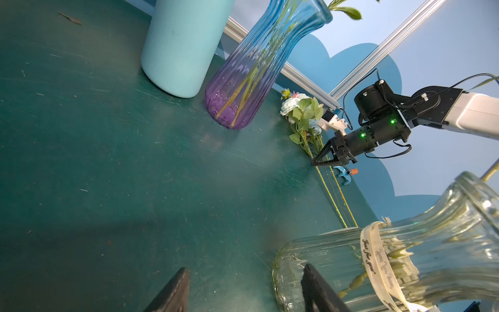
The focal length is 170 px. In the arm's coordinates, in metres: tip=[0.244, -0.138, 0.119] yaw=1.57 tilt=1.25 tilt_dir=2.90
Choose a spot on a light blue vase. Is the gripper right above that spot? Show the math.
Light blue vase: at (188, 23)
Where the gripper would land: (178, 290)
Error right in the picture ≈ -0.086 m (measured parallel to the ground, though from here the point appears right of the landing spot)
Error up in the picture ≈ 0.245 m
Picture right, in the arm's axes = (cos(yaw), sin(yaw)) = (cos(1.57), sin(1.57)) = (0.001, 1.000)
Picture up, in the arm's axes = (-sin(yaw), cos(yaw)) = (-1.000, 0.001)
Move = error right × picture right + error up × picture up = -0.086 × (0.001, 1.000) + 0.245 × (-1.000, 0.001) = (-0.245, -0.086) m
Goal = tip + move = (0.244, -0.138) + (-0.245, -0.086) = (-0.001, -0.224) m
Length of the move = √((-0.245)² + (-0.086)²) = 0.260 m
Lined up (within 0.02 m)? 0.260 ≥ 0.02, so no
